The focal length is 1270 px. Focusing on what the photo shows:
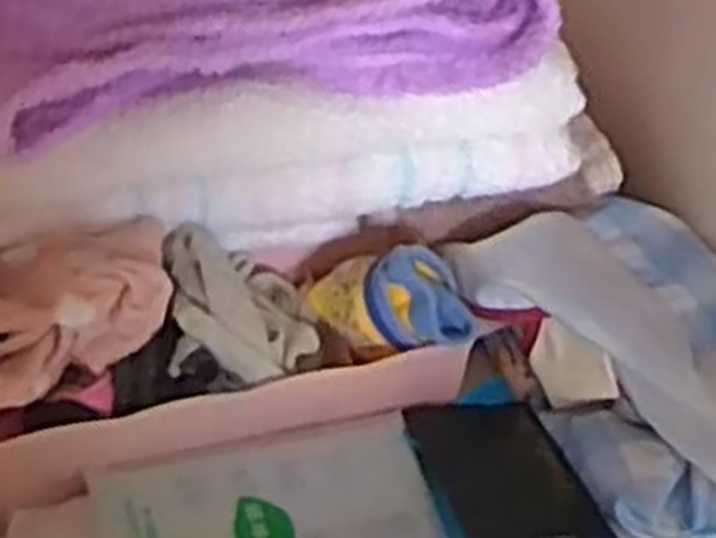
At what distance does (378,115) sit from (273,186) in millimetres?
57

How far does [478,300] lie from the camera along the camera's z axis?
0.59 m

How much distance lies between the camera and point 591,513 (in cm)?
55.9

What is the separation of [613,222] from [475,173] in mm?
74

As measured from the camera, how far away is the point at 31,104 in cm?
50.8

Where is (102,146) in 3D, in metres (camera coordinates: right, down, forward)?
(-0.110, -0.053, 0.542)

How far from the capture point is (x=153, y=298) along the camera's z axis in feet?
1.70

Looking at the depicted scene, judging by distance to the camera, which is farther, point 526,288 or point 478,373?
point 478,373

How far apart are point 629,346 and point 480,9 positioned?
0.546 ft

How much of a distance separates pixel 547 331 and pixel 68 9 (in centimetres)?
25.8

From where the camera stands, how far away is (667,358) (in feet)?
1.76

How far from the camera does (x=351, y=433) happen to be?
0.56 metres

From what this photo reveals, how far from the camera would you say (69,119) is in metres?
0.54

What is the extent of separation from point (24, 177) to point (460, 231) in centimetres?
20.9

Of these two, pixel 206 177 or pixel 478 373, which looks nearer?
pixel 206 177

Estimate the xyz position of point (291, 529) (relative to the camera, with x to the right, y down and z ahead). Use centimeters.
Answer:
(-2.7, 10.6, 51.9)

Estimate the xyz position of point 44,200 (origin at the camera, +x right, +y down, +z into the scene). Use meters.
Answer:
(-0.135, -0.029, 0.541)

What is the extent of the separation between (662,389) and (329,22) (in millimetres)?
208

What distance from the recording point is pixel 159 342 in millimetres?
545

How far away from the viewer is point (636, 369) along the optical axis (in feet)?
1.79

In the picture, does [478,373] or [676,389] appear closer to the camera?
[676,389]
